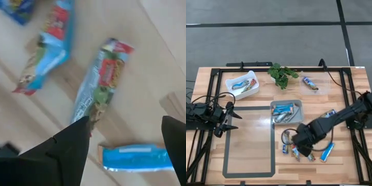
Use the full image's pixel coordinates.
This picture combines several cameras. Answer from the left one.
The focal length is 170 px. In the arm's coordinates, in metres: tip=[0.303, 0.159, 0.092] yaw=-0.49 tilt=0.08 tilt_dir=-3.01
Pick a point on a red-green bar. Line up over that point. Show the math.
Red-green bar: pixel (100, 83)
Going straight down, the gripper lands at: (124, 75)
Gap right in the image ≈ -0.028 m
Gap up in the image ≈ -0.003 m
Image right, in the arm's axes = (cos(yaw), sin(yaw)) = (cos(-0.49), sin(-0.49)) = (0.882, -0.471)
Image up, in the arm's axes = (-sin(yaw), cos(yaw)) = (0.471, 0.882)
Move = gap right · image right + gap up · image up = -0.028 · (0.882, -0.471) + (-0.003) · (0.471, 0.882) = (-0.026, 0.011) m
Target = tip + move = (0.303, 0.159) + (-0.026, 0.011) = (0.277, 0.170) m
Length of the move = √((-0.026)² + 0.011²) = 0.028 m
Lined up before the move (within 0.02 m)? 0.028 ≥ 0.02, so no
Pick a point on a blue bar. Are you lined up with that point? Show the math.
Blue bar: pixel (136, 157)
Going straight down, the gripper lands at: (124, 75)
Gap right in the image ≈ 0.019 m
Gap up in the image ≈ -0.110 m
Image right, in the arm's axes = (cos(yaw), sin(yaw)) = (cos(-0.49), sin(-0.49)) = (0.882, -0.471)
Image up, in the arm's axes = (-sin(yaw), cos(yaw)) = (0.471, 0.882)
Move = gap right · image right + gap up · image up = 0.019 · (0.882, -0.471) + (-0.110) · (0.471, 0.882) = (-0.035, -0.106) m
Target = tip + move = (0.303, 0.159) + (-0.035, -0.106) = (0.268, 0.053) m
Length of the move = √((-0.035)² + (-0.106)²) = 0.112 m
Lined up (within 0.02 m)? 0.112 ≥ 0.02, so no
